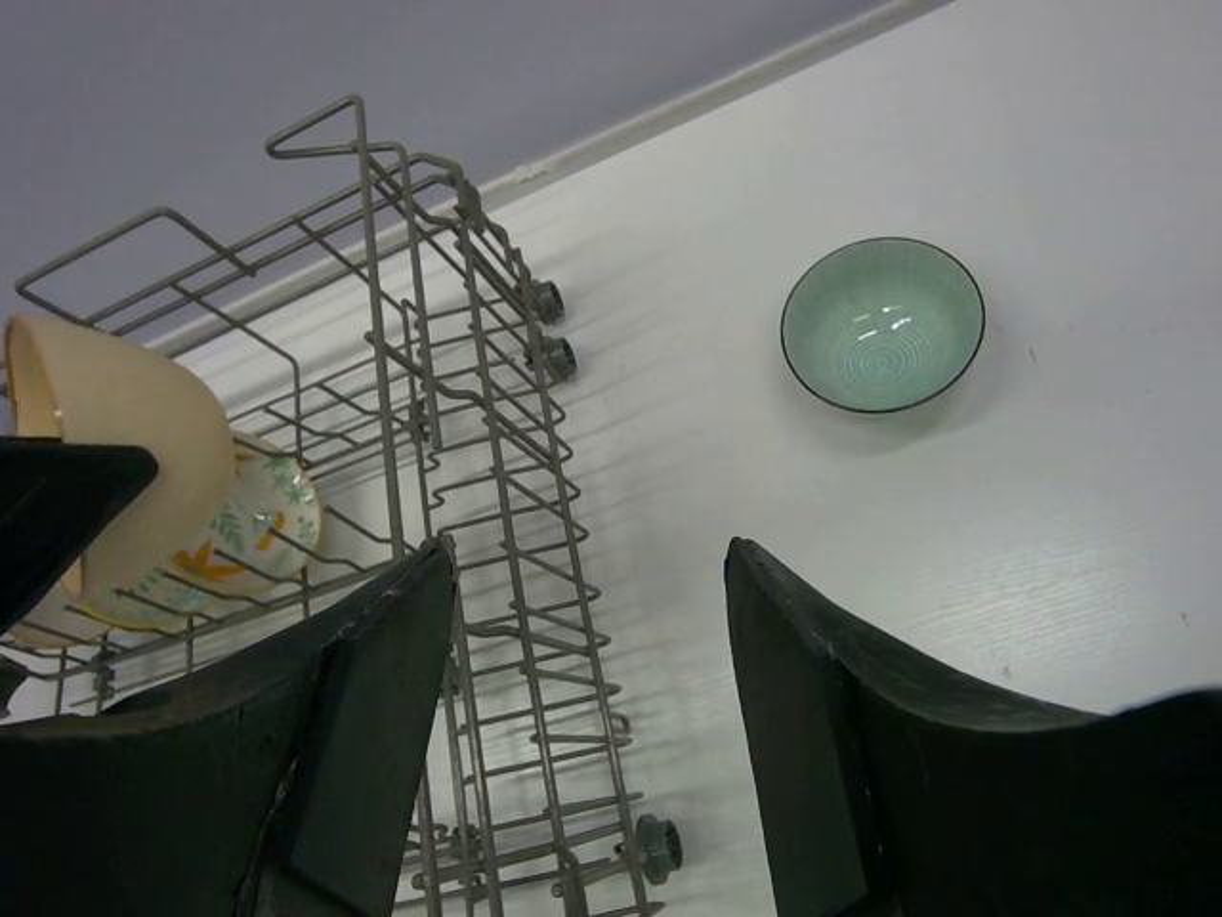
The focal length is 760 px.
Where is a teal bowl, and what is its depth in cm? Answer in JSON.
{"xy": [884, 319], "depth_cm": 47.4}
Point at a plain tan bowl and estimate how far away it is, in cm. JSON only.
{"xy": [83, 383], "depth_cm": 26.3}
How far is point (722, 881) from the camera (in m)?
0.415
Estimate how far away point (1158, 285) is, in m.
0.437
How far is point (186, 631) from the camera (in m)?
0.571
